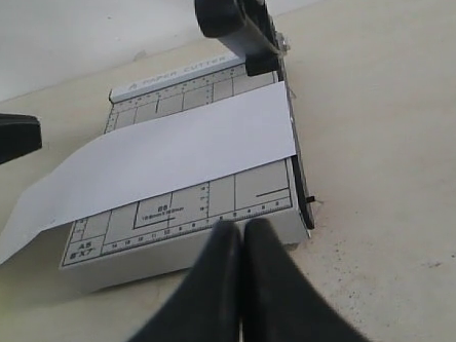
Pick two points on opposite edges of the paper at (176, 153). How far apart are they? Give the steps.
Real span: about 25.3 cm
Opposite edges: (9, 218), (287, 110)
Span in pixels = sqrt((287 - 9)^2 + (218 - 110)^2) = 298 px
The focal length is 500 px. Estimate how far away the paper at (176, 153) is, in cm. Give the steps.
Distance from the camera = focal length * real span / span in pixels = 500 * 25.3 / 298 = 42.4 cm
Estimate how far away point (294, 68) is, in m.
0.529
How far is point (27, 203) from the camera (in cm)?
43.7
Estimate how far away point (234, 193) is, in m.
0.357
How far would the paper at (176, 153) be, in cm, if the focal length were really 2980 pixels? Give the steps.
Distance from the camera = focal length * real span / span in pixels = 2980 * 25.3 / 298 = 253.0 cm
